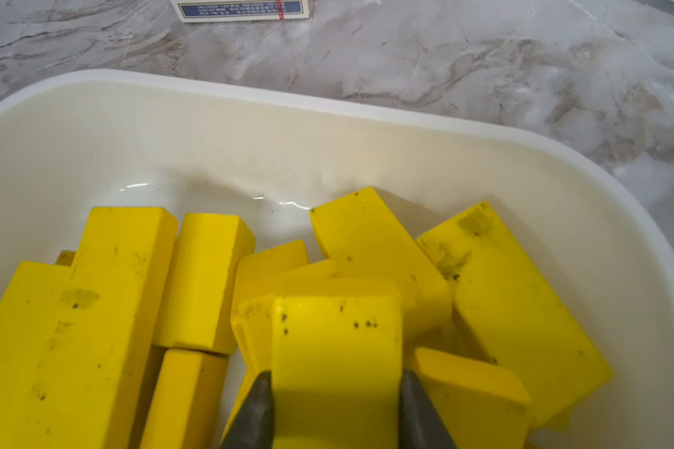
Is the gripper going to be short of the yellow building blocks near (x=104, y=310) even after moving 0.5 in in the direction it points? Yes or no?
yes
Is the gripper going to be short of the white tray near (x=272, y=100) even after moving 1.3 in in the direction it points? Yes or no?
yes
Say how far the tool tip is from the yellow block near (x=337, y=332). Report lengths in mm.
27 mm
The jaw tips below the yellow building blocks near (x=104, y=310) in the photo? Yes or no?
yes
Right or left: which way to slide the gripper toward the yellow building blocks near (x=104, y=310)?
left
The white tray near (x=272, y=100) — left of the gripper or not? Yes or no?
yes
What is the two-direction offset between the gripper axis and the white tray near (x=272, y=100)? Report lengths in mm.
25 mm left, 52 mm up
